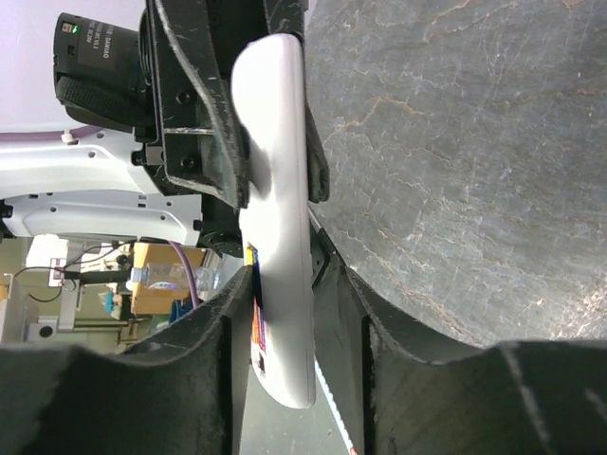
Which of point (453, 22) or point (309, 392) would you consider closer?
point (309, 392)

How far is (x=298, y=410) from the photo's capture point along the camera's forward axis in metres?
0.481

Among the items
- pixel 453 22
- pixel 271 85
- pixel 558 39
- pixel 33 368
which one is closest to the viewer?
pixel 33 368

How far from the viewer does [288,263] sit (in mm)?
131

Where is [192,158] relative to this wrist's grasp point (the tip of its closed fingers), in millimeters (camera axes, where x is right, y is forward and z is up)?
(-50, 27, 51)

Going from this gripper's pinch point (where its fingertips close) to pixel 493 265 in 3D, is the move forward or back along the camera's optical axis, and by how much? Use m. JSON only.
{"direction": "forward", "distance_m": 0.122}

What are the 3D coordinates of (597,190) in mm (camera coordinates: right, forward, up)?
(176, 218, 23)

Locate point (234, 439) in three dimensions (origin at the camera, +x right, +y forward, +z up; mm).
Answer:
(-19, 102, -59)

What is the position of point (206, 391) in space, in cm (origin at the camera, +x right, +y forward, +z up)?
(-1.8, 7.1, -3.1)

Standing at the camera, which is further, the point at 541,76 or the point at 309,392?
the point at 541,76

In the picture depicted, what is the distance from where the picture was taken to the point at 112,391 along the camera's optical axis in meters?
0.042

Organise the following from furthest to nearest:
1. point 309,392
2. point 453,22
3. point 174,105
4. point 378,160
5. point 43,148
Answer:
point 378,160
point 453,22
point 43,148
point 174,105
point 309,392

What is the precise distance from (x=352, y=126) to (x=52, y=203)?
34.5cm

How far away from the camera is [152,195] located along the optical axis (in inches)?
16.65

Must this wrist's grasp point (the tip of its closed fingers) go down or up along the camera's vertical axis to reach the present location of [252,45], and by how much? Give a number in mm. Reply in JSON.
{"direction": "up", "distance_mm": 81}

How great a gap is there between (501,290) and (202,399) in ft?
0.832

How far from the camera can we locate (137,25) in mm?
571

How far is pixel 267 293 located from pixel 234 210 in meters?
0.328

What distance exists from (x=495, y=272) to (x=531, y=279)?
0.085 ft

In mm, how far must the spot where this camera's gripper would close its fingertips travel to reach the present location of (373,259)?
255

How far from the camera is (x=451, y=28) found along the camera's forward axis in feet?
1.093

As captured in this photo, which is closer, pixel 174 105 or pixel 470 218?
pixel 174 105

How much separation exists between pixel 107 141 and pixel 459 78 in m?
0.303

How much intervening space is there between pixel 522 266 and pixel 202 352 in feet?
0.818

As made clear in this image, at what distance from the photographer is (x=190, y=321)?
9.1 cm

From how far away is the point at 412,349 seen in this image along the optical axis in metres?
0.070

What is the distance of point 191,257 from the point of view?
93.5 centimetres
